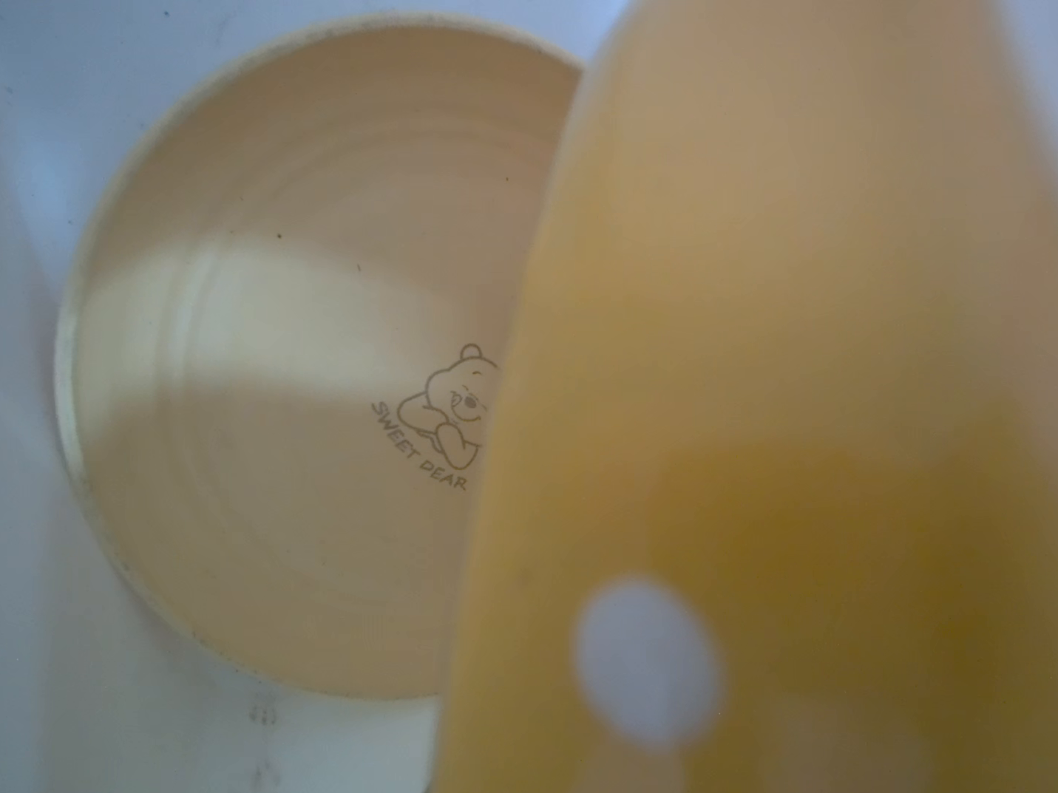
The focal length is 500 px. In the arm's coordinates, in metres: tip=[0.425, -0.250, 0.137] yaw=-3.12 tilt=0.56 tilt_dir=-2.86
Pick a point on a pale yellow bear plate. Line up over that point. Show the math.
Pale yellow bear plate: pixel (271, 385)
Where the gripper would land: (391, 508)
Gap right in the image ≈ -0.030 m
Gap up in the image ≈ 0.045 m
Image right, in the arm's axes = (cos(yaw), sin(yaw)) = (cos(-3.12), sin(-3.12)) = (-1.000, -0.022)
Image up, in the arm's axes = (-sin(yaw), cos(yaw)) = (0.022, -1.000)
Move = gap right · image right + gap up · image up = -0.030 · (-1.000, -0.022) + 0.045 · (0.022, -1.000) = (0.031, -0.044) m
New position = tip + move = (0.425, -0.250) + (0.031, -0.044) = (0.456, -0.294) m
Distance to move = √(0.031² + (-0.044)²) = 0.054 m
Lined up before moving (within 0.02 m)? 0.054 ≥ 0.02, so no
